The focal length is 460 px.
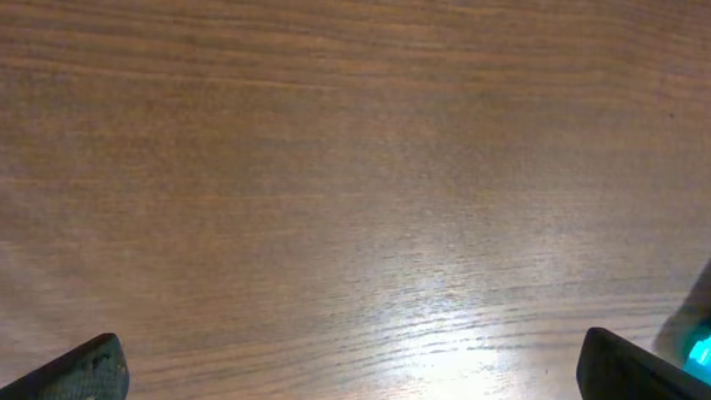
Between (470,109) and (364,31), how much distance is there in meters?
0.070

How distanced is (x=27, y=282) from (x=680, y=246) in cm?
38.8

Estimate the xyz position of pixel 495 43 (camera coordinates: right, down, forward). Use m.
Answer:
(0.072, -0.080, 0.234)

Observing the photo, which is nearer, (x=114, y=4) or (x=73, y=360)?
(x=73, y=360)

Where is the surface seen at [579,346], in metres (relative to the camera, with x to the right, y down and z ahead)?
(0.155, 0.101, 0.317)

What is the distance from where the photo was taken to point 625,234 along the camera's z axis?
0.976 ft

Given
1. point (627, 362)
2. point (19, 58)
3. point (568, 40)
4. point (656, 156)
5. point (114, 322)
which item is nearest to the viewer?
point (627, 362)

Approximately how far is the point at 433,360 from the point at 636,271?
0.153 meters

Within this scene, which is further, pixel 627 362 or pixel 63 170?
pixel 63 170

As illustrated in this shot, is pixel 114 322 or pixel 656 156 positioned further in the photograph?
pixel 656 156

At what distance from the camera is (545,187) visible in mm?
269

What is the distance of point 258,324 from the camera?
245 mm

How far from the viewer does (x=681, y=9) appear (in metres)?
0.258

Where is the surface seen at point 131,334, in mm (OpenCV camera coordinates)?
(-111, 66, 228)

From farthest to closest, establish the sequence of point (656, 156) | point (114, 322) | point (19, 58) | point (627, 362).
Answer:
point (656, 156) → point (114, 322) → point (19, 58) → point (627, 362)

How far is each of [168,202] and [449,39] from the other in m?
0.156

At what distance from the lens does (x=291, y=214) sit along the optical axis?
23.2 cm

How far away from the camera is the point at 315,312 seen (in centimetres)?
25.3

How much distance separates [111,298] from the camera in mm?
220

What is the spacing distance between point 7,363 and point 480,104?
10.39 inches

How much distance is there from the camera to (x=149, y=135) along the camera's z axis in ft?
0.666

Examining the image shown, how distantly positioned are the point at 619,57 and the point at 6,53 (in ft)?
0.976

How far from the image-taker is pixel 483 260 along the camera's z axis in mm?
273
